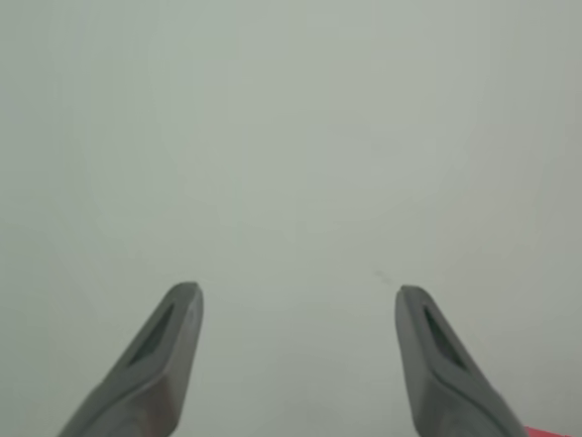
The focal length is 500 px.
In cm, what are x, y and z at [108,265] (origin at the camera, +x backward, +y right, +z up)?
(-68.9, -25.6, -6.6)

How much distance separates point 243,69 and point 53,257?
0.374 metres

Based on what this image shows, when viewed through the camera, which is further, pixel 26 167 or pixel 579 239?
pixel 26 167

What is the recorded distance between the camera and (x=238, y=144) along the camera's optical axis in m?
0.621

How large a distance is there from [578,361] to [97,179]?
2.207 ft

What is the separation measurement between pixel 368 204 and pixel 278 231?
12.0 centimetres

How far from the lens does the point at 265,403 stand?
70.2cm

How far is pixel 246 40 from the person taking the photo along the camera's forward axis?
1.942 feet

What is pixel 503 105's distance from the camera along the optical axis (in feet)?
1.842

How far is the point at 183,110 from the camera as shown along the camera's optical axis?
24.52 inches

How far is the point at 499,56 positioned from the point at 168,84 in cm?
38.2

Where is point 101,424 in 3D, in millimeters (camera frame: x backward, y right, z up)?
(-73, -29, -31)

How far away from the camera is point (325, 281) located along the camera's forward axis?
2.114 ft

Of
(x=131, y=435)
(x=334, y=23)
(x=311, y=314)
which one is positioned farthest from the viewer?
(x=311, y=314)

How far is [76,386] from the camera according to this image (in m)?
0.745

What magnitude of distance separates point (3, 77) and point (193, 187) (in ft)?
0.907

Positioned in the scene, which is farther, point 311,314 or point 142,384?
point 311,314

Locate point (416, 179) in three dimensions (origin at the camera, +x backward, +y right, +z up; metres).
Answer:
(-0.596, 0.148, 0.047)

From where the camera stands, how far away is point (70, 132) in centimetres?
65.2

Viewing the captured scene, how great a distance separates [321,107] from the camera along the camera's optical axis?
595 mm

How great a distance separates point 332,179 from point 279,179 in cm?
6.5

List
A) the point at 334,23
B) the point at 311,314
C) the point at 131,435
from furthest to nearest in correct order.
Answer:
the point at 311,314 > the point at 334,23 > the point at 131,435

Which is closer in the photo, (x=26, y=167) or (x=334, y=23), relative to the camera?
(x=334, y=23)
